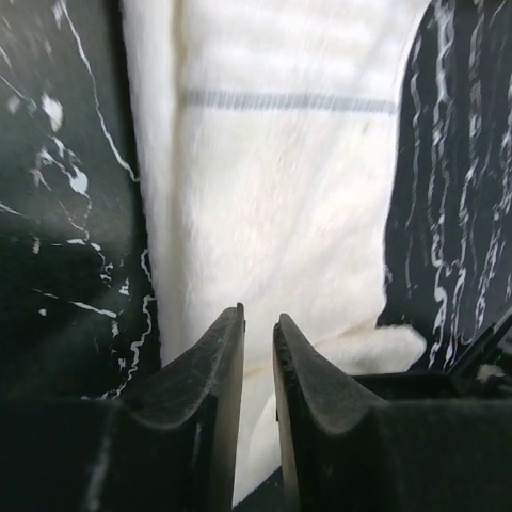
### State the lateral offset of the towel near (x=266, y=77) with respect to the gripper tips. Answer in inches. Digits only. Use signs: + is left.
-0.1

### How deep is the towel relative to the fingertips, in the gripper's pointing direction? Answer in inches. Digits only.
3.3

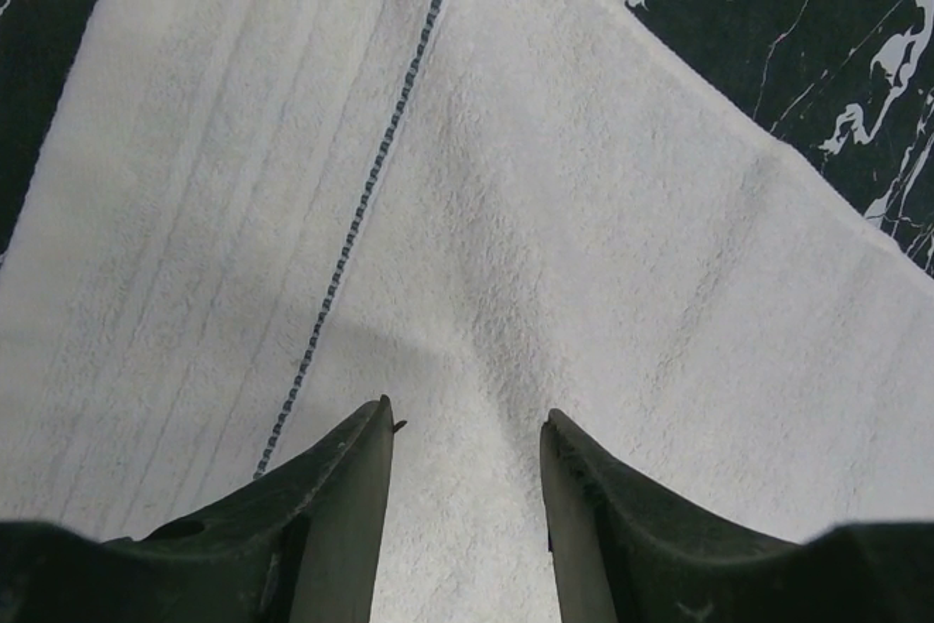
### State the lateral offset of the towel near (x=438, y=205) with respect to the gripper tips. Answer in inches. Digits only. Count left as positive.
+0.3

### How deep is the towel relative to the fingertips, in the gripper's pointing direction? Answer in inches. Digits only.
2.4

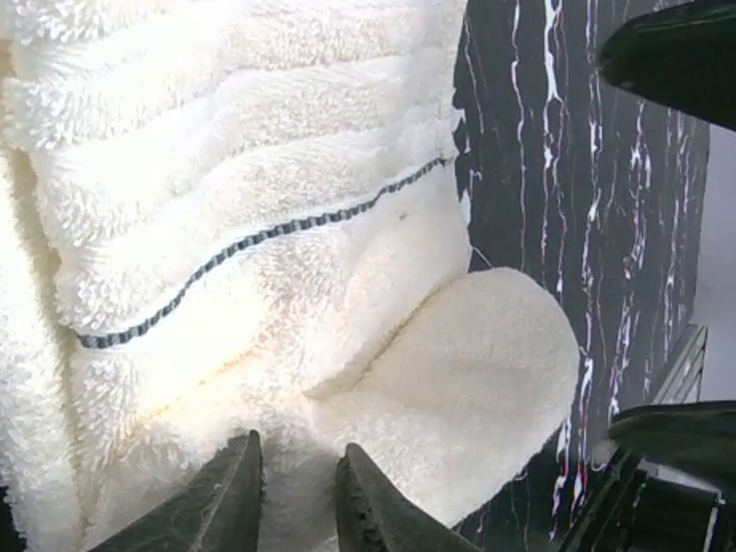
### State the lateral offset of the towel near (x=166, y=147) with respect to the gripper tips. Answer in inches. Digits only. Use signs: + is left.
+0.8

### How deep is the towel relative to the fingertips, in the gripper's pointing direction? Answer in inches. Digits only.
0.9

